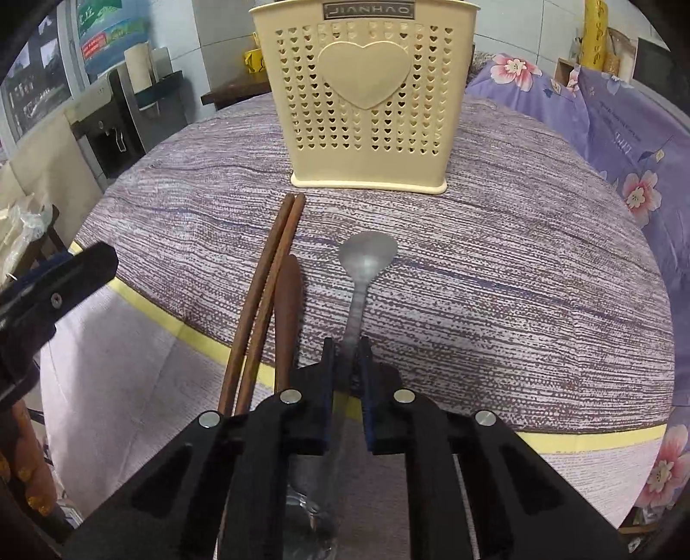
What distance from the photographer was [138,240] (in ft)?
0.647

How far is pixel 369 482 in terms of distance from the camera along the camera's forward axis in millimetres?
91

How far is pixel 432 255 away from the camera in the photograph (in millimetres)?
164

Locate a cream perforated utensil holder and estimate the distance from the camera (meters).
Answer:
[371, 107], 0.151 meters

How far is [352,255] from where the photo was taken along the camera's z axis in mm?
164

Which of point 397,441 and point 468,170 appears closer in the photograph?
point 397,441

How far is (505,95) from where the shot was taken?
1.453ft

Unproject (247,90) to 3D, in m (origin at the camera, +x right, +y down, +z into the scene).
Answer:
(-0.298, -0.570, 0.614)

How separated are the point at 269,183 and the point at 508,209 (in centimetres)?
21.1

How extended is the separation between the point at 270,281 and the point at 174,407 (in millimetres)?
95

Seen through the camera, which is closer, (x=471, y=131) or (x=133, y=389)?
(x=133, y=389)

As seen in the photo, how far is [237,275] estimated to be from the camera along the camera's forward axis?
16.4 cm

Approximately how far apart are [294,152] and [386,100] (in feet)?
0.273

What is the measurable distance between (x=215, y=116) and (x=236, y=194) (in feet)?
1.108

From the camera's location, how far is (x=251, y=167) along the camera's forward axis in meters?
0.243

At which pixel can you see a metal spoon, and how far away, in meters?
(367, 258), 0.161 meters

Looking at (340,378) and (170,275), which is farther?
(170,275)

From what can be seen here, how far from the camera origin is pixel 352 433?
0.106m

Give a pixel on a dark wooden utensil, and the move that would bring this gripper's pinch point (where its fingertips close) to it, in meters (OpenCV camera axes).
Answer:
(289, 293), offset (-0.031, -0.029, 0.012)

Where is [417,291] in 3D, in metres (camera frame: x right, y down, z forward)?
(0.041, 0.007, 0.149)
